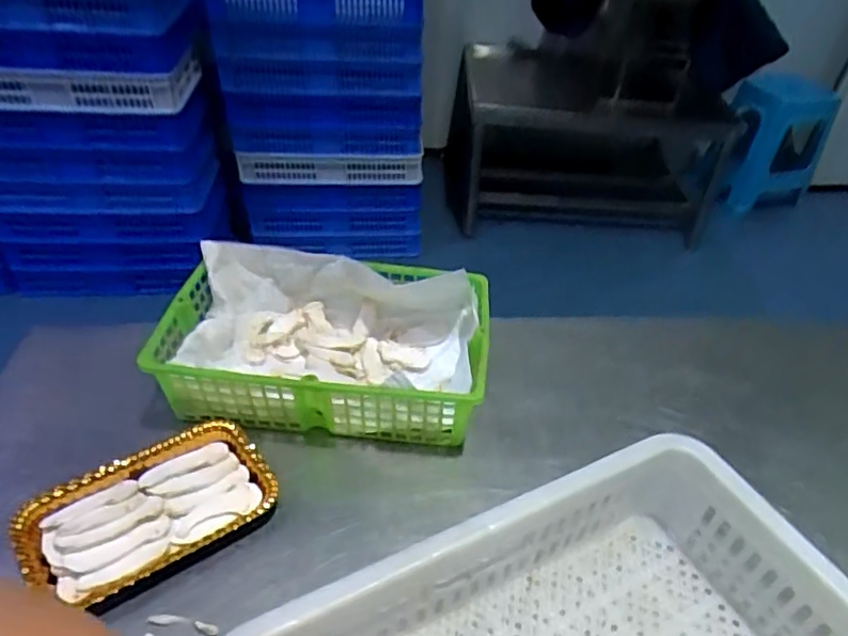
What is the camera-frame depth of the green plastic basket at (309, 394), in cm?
64.7
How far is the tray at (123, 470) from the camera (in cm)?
52.4
